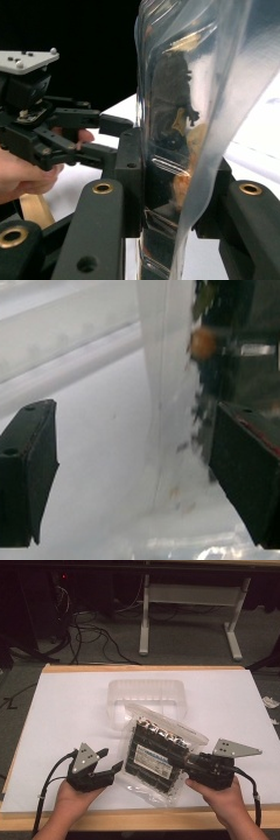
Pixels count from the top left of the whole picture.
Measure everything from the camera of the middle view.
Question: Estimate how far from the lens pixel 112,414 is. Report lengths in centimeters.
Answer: about 21.7 cm

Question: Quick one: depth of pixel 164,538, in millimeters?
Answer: about 166 mm

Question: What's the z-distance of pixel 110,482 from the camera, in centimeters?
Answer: about 18.3 cm

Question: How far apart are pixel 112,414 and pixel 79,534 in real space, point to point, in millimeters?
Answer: about 83 mm

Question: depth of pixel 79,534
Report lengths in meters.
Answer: about 0.161 m

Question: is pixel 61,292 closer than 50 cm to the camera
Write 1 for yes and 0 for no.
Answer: 1

